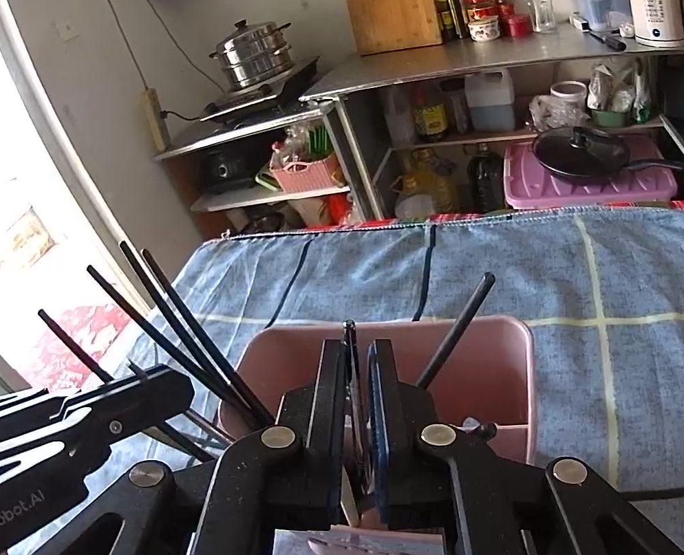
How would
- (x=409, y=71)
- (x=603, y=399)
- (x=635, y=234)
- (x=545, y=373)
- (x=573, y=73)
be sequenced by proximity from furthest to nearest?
(x=573, y=73) > (x=409, y=71) > (x=635, y=234) > (x=545, y=373) > (x=603, y=399)

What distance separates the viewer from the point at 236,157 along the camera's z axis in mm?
1475

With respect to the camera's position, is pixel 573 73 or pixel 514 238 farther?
pixel 573 73

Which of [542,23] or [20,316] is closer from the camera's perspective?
[542,23]

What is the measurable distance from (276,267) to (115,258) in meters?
1.140

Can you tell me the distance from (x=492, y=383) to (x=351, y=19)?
1.452 meters

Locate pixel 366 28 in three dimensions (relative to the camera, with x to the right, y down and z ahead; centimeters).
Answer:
(8.1, -86.2, 129.0)

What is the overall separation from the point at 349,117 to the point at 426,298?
90.6cm

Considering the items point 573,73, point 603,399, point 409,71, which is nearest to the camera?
point 603,399

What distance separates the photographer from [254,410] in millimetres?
205

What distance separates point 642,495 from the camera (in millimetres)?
195

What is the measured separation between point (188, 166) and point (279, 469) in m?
1.648

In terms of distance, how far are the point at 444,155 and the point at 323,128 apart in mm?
508

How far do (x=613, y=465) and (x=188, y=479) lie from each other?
0.272 m

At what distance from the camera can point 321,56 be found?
4.800ft

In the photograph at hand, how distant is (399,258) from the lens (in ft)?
1.526

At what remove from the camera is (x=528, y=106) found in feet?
4.139

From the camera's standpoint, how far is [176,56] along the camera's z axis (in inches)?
56.15

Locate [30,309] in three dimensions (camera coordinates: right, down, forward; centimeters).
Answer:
(-230.2, 27.9, 251.2)

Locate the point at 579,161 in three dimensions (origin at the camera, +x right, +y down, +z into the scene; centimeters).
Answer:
(66.9, -31.8, 102.5)

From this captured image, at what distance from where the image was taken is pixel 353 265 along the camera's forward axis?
19.05 inches

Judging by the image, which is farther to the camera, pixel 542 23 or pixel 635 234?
pixel 542 23

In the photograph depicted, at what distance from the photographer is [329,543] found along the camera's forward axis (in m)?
0.229
